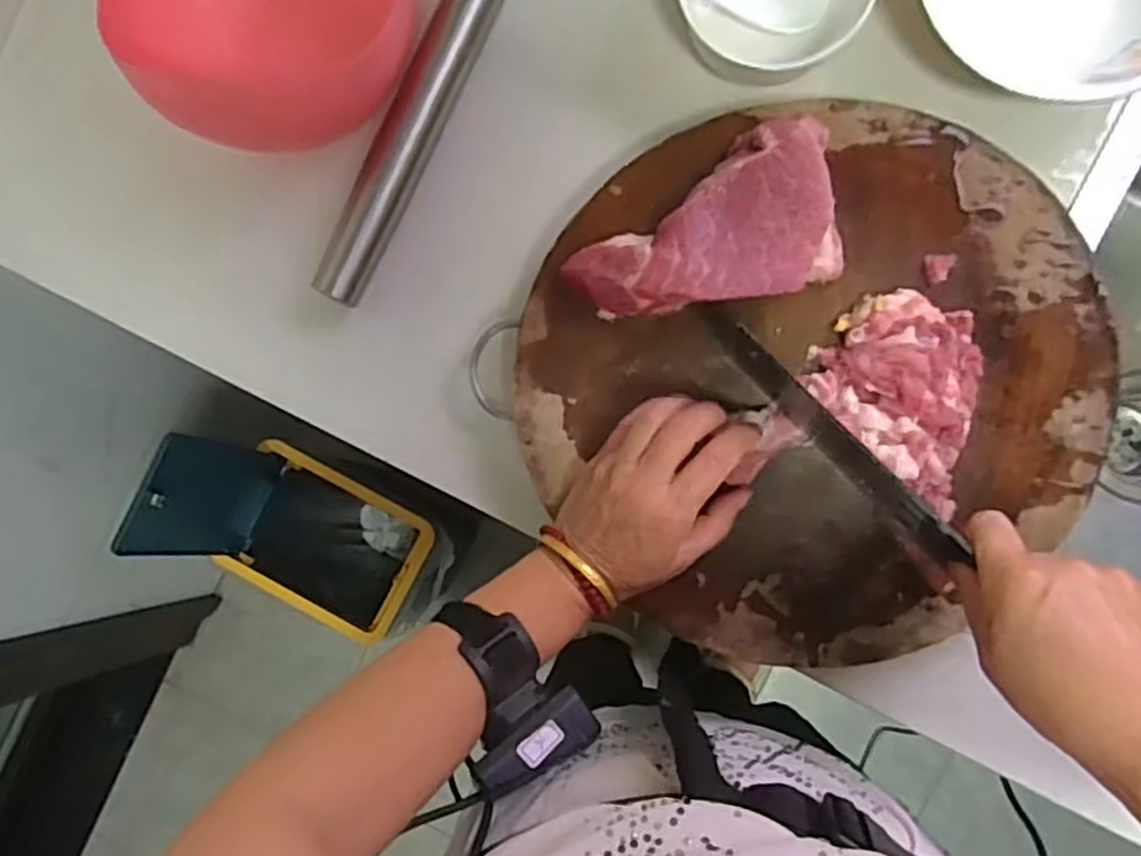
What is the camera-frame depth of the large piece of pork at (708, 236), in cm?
45.5
